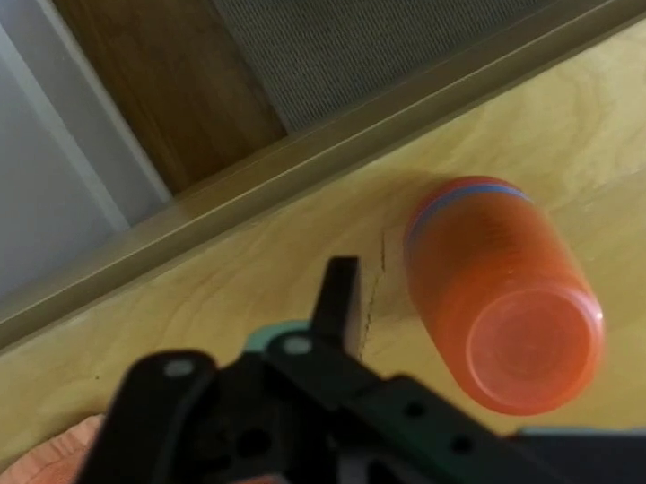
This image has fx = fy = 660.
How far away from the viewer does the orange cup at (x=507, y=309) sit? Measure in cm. The distance between the lens and the orange cup at (x=507, y=309) is 22.3 centimetres.
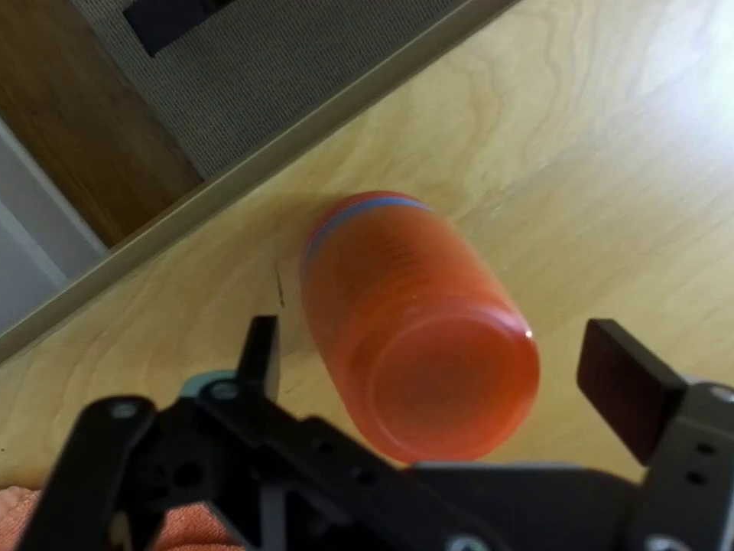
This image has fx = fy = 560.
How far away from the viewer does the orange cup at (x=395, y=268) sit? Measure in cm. The distance between the lens and the orange cup at (x=395, y=268) is 17.4 centimetres.
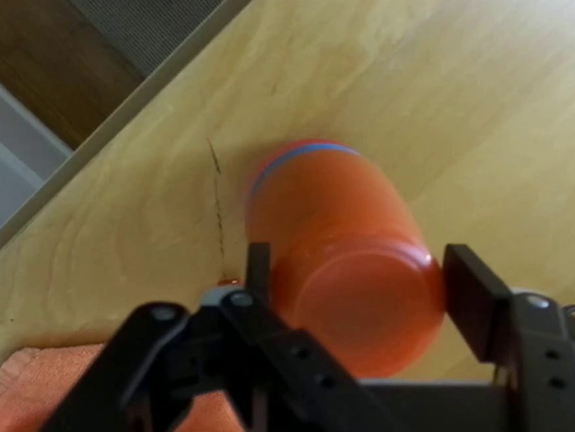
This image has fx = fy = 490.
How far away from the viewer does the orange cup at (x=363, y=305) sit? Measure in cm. The distance between the lens and the orange cup at (x=363, y=305) is 15.7 centimetres.
